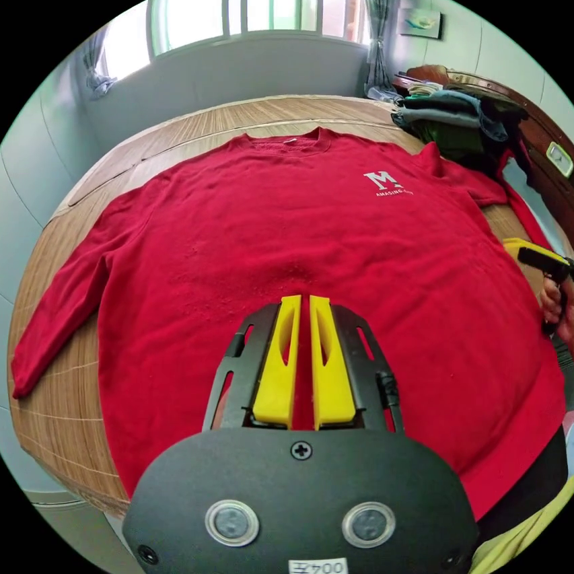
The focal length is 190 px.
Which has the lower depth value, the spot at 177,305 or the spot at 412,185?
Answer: The spot at 177,305
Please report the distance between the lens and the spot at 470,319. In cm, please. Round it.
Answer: 16 cm
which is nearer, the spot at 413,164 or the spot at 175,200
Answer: The spot at 175,200
